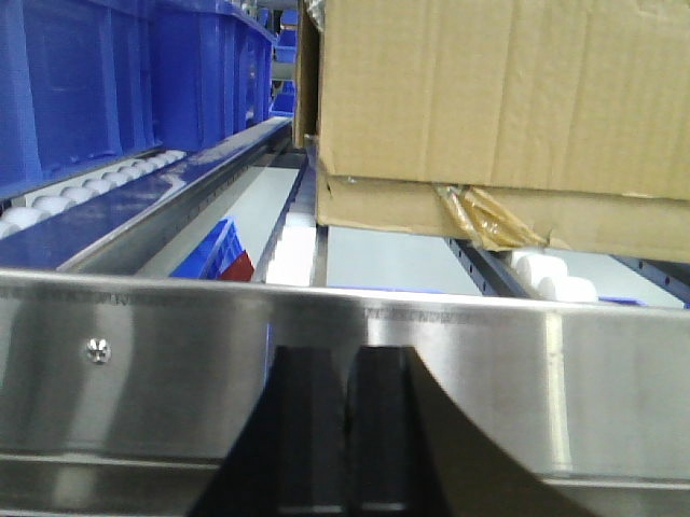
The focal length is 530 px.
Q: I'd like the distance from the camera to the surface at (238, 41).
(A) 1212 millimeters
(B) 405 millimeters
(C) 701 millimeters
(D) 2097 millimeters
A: (C)
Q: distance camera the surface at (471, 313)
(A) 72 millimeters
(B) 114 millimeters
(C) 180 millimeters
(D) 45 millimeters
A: (C)
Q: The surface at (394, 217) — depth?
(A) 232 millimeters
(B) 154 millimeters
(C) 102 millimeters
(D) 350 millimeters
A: (D)
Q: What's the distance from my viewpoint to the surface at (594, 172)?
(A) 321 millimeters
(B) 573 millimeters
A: (A)
